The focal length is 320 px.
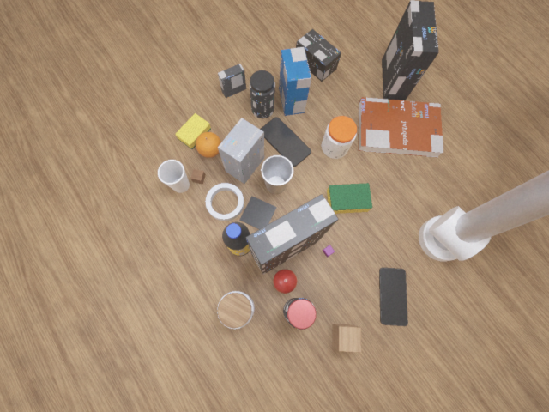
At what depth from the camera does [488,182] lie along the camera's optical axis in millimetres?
927

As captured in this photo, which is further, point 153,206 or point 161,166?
point 153,206

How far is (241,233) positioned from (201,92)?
20.29 inches

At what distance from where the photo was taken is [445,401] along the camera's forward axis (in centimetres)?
77.1

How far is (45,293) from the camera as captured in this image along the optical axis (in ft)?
2.685

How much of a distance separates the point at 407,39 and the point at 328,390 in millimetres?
891

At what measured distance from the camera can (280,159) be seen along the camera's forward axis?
2.706 ft

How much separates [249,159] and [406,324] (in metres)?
0.571

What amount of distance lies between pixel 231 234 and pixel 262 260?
12.5 centimetres

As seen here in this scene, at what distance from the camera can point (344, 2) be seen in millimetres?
1094

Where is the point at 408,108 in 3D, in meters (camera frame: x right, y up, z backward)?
(0.395, 0.286, -0.951)

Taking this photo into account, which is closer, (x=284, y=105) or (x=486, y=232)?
(x=486, y=232)

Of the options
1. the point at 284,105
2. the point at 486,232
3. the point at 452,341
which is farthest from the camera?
the point at 284,105

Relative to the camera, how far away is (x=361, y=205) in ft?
2.811

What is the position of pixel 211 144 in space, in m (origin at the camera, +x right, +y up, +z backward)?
(-0.170, 0.166, -0.873)

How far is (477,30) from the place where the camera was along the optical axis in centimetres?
107.4

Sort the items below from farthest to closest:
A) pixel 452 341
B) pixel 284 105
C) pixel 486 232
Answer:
pixel 284 105 → pixel 452 341 → pixel 486 232

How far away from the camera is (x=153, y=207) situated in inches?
34.85

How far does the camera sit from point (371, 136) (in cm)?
92.4

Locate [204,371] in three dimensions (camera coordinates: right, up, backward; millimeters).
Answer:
(-168, -397, -778)

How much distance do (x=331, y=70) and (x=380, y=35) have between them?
0.758 ft

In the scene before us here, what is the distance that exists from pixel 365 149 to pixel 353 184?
13.5 cm

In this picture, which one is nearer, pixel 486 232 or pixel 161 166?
pixel 486 232
